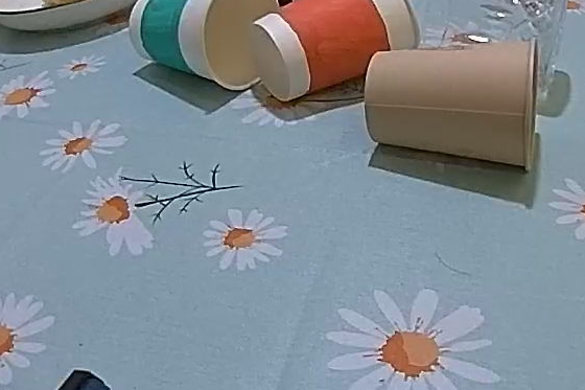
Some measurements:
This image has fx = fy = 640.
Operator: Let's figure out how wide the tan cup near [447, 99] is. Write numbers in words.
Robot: Two inches.
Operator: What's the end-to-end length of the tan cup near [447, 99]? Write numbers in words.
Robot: Three inches.
